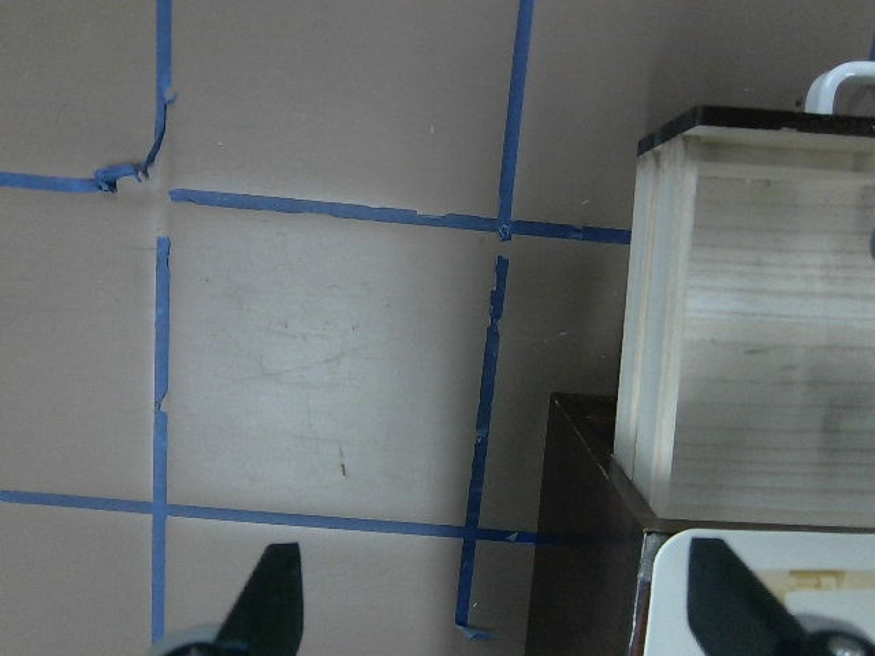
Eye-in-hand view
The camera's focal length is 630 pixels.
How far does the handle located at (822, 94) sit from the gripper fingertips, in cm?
36.1
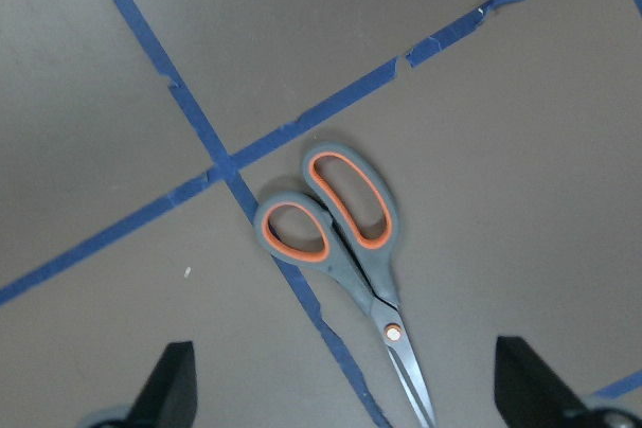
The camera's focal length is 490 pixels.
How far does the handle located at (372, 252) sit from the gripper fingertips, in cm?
12.3
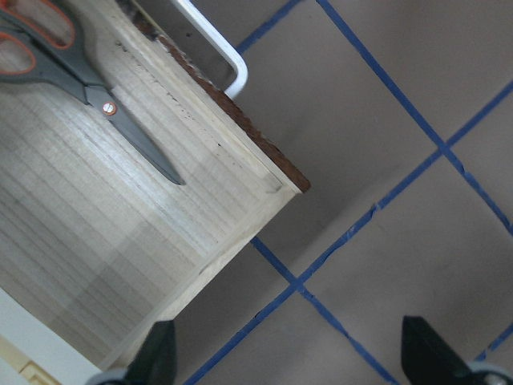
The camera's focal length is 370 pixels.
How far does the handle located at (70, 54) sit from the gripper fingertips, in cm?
26.0
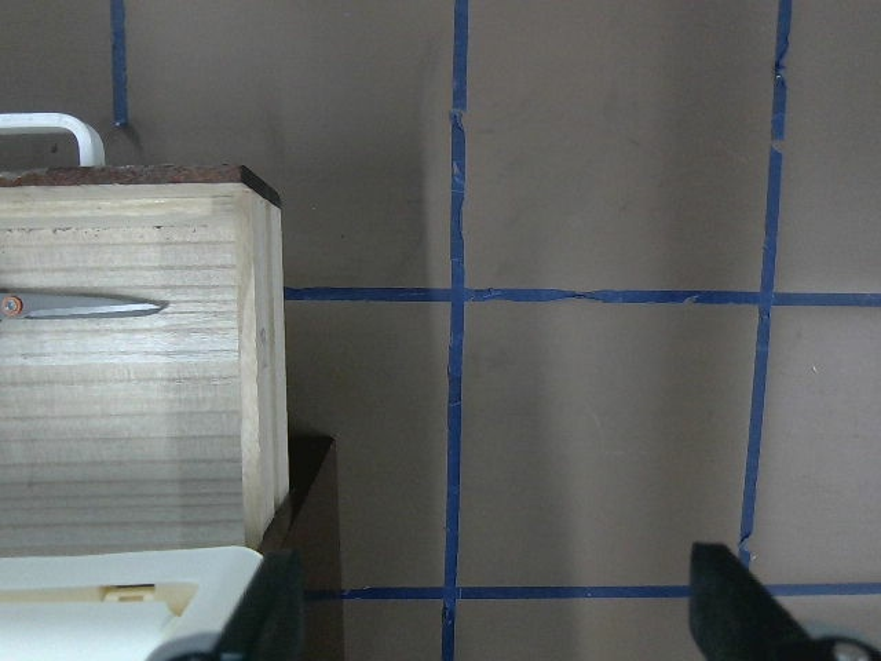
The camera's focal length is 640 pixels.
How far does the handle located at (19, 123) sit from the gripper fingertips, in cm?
33.1
